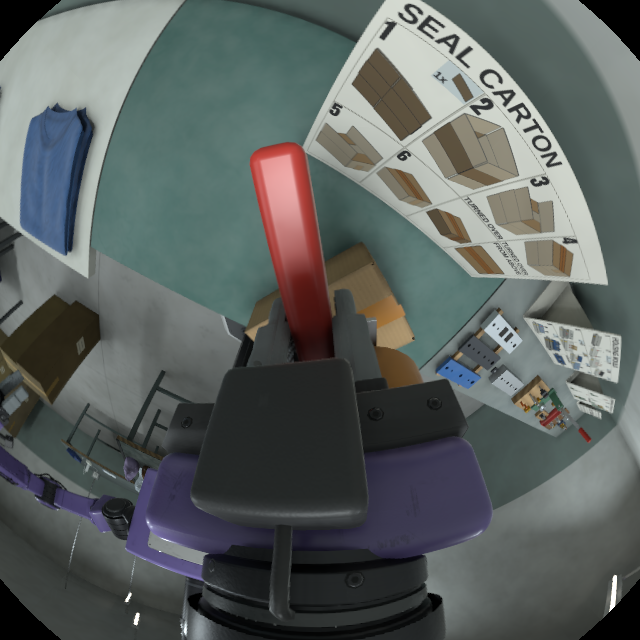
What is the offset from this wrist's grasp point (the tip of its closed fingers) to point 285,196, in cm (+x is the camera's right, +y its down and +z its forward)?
(-1.0, -4.0, -7.4)

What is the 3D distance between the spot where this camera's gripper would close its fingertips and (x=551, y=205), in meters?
0.287

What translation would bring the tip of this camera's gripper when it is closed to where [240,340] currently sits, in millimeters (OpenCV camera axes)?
(-418, 114, 1108)

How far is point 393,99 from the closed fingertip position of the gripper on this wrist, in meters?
0.227

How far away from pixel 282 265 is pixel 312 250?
14 mm

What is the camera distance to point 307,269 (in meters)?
0.102

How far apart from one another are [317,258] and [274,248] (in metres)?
0.018

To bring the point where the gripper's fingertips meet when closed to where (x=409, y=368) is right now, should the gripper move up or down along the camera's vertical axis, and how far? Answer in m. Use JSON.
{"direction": "down", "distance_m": 0.041}

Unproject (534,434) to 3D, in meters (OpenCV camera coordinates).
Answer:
(1.941, 1.036, 1.474)

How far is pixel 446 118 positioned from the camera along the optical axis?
0.161 metres

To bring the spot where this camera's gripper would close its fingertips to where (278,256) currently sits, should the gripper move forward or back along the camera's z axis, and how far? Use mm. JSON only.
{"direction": "back", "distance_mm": 60}

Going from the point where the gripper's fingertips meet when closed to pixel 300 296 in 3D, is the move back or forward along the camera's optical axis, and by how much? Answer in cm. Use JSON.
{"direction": "back", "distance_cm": 4.9}

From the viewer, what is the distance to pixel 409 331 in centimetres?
42.1

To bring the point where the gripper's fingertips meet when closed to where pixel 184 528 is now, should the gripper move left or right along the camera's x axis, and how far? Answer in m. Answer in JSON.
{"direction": "left", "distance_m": 0.031}

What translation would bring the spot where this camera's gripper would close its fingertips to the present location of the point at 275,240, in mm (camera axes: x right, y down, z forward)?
(-14, -26, -64)

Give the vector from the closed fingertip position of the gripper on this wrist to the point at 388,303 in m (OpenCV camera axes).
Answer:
(0.112, -0.021, 0.224)

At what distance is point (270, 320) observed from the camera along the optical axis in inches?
5.20

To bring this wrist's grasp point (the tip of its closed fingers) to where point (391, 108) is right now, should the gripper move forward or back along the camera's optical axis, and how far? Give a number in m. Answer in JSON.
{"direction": "forward", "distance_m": 0.025}

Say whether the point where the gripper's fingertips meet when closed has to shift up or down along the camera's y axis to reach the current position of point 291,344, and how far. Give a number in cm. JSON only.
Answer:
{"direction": "down", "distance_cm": 1.9}

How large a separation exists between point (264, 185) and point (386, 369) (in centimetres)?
13.3
